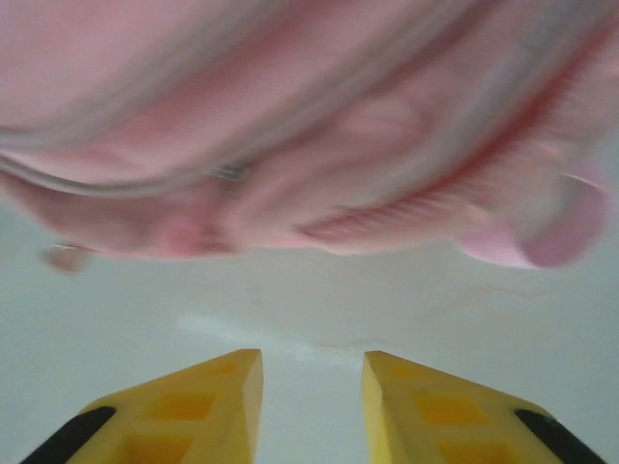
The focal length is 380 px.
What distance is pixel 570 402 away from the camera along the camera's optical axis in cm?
17.2

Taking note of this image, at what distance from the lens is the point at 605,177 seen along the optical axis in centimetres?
15.4

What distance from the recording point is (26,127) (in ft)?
0.35

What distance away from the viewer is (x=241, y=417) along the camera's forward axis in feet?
0.23

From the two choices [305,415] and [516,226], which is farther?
[305,415]

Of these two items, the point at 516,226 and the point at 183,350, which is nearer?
the point at 516,226

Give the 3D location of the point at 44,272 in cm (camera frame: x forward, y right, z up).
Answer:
(22.5, -15.7, -2.5)

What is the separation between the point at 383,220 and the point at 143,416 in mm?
87

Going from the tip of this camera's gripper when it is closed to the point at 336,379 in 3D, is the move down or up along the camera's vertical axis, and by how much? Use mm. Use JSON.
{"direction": "down", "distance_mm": 43}

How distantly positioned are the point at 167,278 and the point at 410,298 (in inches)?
5.05

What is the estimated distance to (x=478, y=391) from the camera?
7.0 centimetres

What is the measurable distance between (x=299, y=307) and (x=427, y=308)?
0.06 meters

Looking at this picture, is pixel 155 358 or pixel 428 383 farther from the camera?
pixel 155 358

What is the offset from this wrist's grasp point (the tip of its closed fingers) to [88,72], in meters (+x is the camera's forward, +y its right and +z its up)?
(0.002, -0.057, 0.075)

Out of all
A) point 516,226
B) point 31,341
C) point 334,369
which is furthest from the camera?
point 31,341

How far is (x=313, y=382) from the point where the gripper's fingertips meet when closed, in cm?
11.5

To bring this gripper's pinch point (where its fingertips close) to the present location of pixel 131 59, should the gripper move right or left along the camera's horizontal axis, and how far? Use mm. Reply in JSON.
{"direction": "left", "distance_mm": 45}

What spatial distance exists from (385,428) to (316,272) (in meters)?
0.12

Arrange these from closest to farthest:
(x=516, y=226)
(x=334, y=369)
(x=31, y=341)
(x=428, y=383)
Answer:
(x=428, y=383) → (x=516, y=226) → (x=334, y=369) → (x=31, y=341)

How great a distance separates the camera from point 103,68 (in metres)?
0.10

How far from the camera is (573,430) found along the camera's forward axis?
17.5 cm

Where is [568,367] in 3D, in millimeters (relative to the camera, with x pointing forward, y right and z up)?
(170, 119, -62)

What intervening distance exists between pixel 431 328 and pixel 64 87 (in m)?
0.17

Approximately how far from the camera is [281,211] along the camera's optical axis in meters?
0.12

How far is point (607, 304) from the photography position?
0.16 meters

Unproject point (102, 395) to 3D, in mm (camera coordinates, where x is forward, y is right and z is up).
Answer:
(233, -127, -103)

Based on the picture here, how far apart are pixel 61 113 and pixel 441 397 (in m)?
0.12
